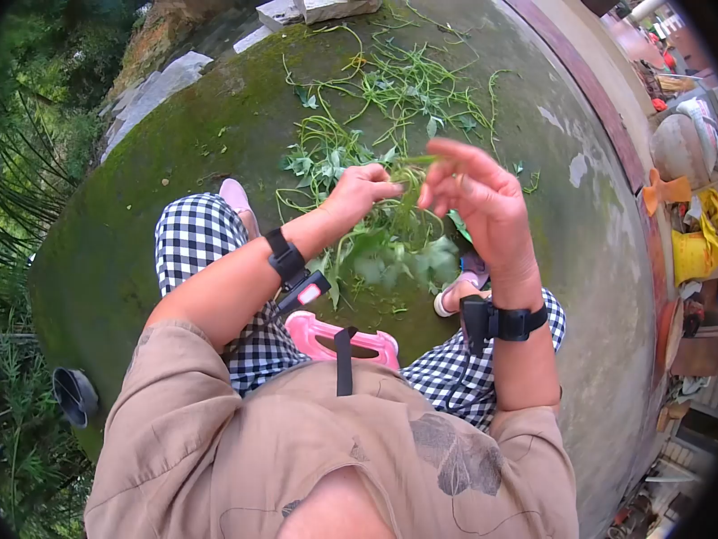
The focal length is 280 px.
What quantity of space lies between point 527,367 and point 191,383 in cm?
34.6

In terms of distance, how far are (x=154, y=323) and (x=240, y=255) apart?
0.406ft

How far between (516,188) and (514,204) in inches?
0.94

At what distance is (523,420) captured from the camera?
242 mm

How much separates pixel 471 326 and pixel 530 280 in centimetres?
9.0

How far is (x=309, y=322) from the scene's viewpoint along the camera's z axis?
29.16 inches

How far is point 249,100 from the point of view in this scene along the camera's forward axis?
81.0 cm

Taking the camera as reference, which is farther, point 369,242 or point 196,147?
point 196,147

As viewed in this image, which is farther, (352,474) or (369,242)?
(369,242)

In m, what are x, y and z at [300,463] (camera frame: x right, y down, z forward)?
(-0.043, 0.149, 0.172)

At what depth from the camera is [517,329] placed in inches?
10.68

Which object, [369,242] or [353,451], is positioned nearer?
[353,451]

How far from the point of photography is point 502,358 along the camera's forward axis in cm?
29.8

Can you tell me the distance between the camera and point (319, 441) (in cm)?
19.6

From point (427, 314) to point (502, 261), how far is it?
0.618 metres

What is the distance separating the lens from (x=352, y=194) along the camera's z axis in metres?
0.338

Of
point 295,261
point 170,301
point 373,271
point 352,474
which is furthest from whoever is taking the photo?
point 373,271

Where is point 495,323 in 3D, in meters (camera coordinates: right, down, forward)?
(0.160, 0.062, 0.293)

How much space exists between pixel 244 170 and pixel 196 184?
18.0 cm

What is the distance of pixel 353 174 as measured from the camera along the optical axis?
14.05 inches

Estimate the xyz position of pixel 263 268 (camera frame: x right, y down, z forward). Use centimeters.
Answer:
(-10.6, -0.1, 29.5)

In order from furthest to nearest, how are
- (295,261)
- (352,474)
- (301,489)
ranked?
(295,261)
(352,474)
(301,489)

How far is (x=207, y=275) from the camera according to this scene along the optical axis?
0.856 ft
